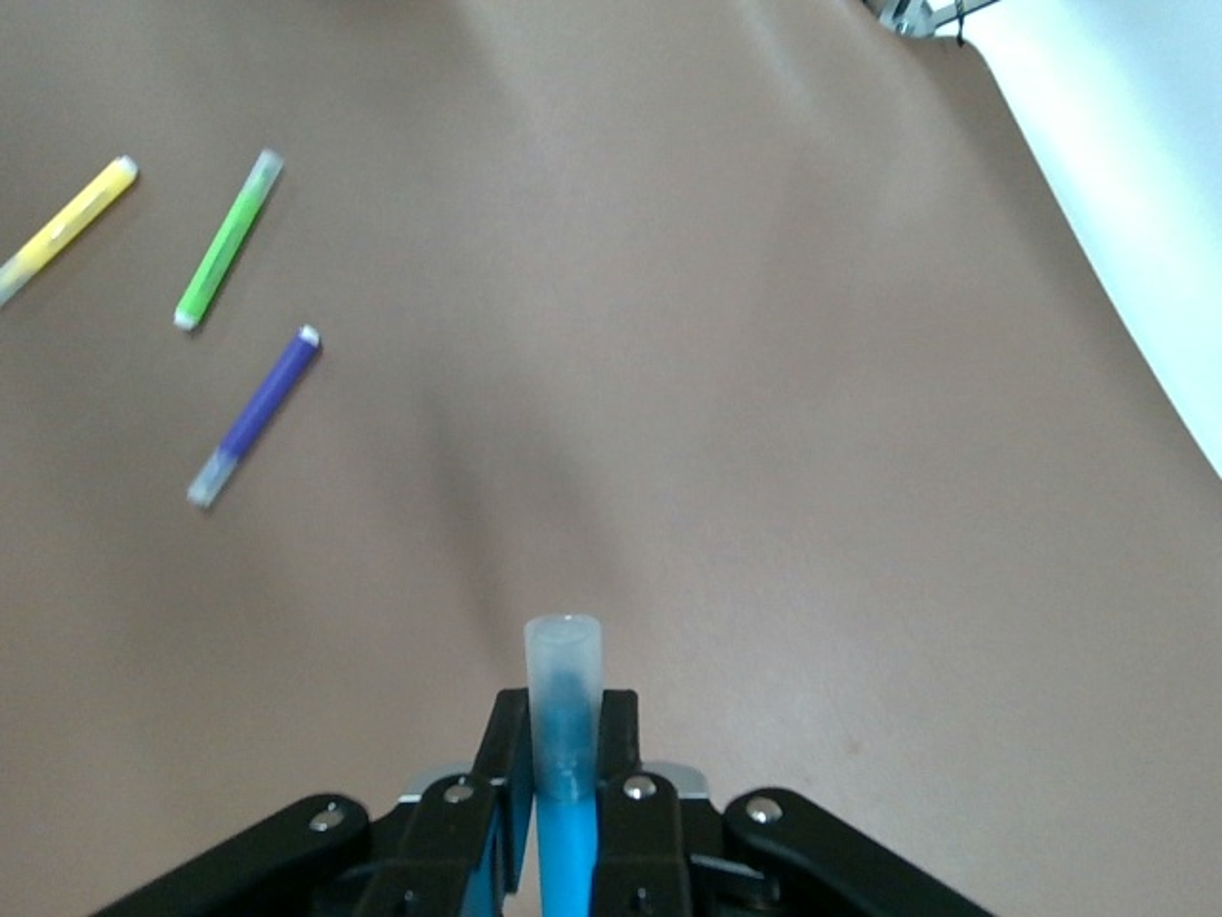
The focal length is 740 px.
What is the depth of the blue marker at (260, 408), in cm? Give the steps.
Real size ≈ 13.6 cm
Edges: (195, 503), (315, 330)
Apparent size = √((315 - 195)² + (503 - 330)²) = 211 px
Depth = focal length · real size / apparent size = 740 · 13.6 / 211 = 47.7 cm
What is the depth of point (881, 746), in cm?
44.5
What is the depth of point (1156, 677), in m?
0.44
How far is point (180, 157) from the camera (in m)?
0.52
